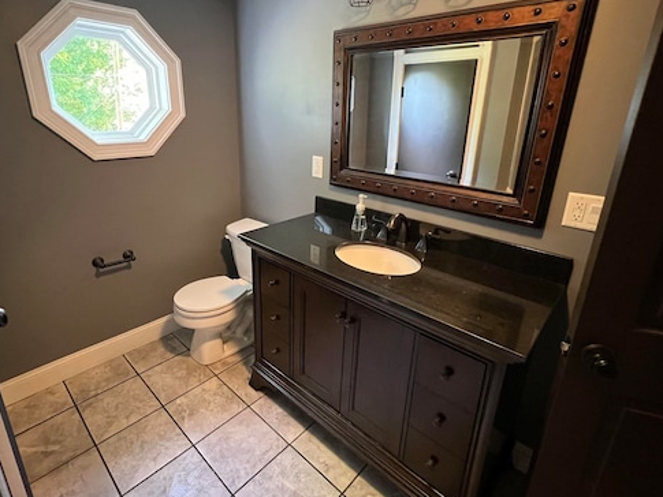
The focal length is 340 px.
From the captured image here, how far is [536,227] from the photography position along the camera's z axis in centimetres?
132

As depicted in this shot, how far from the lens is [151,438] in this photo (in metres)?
1.62

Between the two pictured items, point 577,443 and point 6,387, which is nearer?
point 577,443

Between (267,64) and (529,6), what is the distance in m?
1.35

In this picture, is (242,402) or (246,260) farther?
(246,260)

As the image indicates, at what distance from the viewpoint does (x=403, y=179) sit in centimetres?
161

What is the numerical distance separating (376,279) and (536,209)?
634 mm

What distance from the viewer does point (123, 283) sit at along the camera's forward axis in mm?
2017

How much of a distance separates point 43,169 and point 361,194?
156 cm

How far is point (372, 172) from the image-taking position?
5.62 feet

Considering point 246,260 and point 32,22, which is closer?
point 32,22

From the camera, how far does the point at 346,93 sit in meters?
1.66

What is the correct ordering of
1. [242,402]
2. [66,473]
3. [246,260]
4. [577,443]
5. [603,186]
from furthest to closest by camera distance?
[246,260] > [242,402] > [66,473] > [603,186] > [577,443]

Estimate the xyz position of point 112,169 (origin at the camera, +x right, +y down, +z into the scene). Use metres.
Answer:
(-1.20, -0.44, 1.78)

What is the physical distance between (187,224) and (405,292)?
1588mm

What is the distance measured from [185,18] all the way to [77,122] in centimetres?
84

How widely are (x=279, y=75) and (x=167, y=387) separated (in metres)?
1.86

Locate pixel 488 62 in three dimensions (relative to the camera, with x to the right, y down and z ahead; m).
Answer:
(0.59, -0.71, 1.28)

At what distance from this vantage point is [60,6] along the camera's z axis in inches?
55.0

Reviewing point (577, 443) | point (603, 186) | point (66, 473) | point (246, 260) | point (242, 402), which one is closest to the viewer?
point (577, 443)

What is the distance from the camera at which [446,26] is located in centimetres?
130

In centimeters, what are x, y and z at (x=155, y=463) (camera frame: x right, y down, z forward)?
(-76, 91, 151)

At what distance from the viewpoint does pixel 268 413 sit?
5.87 feet
